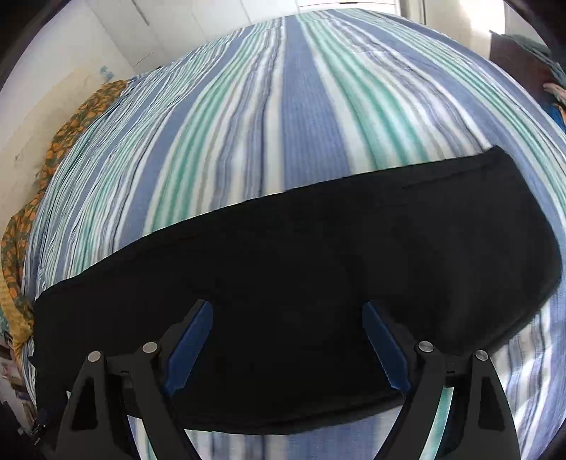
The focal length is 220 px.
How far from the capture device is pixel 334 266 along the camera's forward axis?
136mm

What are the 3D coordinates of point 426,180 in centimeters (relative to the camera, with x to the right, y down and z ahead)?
(10.9, -4.8, 14.1)

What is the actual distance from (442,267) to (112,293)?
0.961ft

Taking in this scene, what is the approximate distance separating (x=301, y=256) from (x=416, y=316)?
0.283ft

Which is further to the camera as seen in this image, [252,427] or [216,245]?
[216,245]

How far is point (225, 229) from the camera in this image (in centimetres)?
16.1

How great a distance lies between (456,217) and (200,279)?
0.200 metres

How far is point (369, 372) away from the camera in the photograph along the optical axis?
0.109 metres

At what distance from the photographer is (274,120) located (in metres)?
0.220

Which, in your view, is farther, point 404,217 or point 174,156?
point 174,156

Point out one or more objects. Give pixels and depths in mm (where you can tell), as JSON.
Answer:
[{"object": "pale wall", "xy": [52, 96]}, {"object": "bedspread", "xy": [304, 117], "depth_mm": 211}]

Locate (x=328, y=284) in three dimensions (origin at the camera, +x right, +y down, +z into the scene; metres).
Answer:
(0.026, 0.027, 0.133)

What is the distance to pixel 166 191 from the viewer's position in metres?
0.216

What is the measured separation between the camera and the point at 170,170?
9.04 inches

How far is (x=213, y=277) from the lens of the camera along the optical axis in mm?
151

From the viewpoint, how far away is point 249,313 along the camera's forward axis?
0.137 meters

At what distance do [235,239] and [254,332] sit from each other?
68mm
